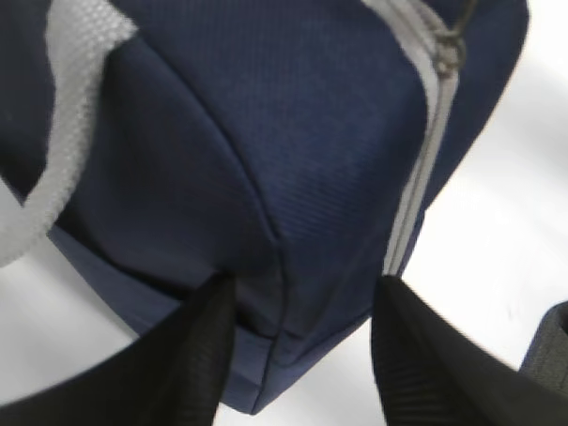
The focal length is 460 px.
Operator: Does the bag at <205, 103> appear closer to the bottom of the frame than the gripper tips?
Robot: no
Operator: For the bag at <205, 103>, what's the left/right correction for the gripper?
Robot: left 0.020 meters
